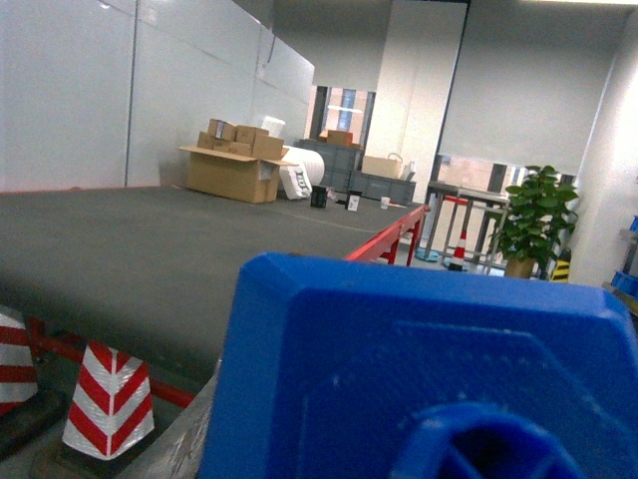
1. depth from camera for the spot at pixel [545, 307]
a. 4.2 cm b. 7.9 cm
b.
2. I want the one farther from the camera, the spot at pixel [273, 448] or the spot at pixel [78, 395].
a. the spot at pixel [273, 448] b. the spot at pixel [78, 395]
b.
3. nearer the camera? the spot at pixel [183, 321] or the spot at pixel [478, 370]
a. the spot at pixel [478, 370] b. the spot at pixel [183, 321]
a.
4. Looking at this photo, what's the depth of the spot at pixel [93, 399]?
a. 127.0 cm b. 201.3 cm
a.
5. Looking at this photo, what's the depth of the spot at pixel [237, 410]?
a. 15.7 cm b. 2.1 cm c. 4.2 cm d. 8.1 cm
d.
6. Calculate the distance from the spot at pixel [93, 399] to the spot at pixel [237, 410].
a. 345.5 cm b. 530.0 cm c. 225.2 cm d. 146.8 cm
d.
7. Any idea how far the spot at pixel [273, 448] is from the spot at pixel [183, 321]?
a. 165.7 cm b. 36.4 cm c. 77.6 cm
c.
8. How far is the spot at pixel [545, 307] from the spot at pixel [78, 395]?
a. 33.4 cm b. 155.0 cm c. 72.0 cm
b.
